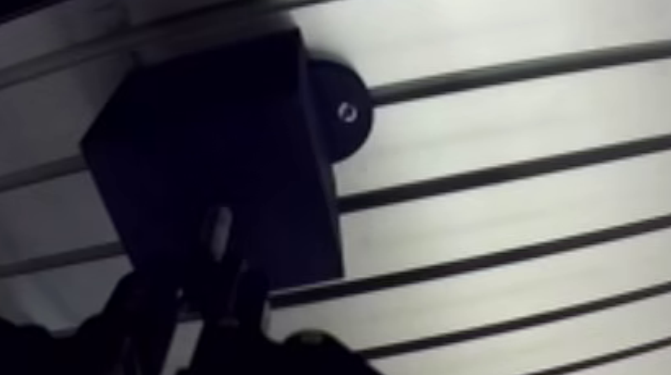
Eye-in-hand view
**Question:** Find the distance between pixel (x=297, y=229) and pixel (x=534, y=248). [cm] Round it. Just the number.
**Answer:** 16

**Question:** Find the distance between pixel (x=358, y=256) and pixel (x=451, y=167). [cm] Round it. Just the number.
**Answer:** 6

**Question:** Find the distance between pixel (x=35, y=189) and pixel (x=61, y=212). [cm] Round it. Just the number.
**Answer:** 2

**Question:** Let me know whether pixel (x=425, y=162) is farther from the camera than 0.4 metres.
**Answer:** no

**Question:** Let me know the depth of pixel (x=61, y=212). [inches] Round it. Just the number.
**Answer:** 11

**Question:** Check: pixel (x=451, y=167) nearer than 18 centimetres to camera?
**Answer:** no

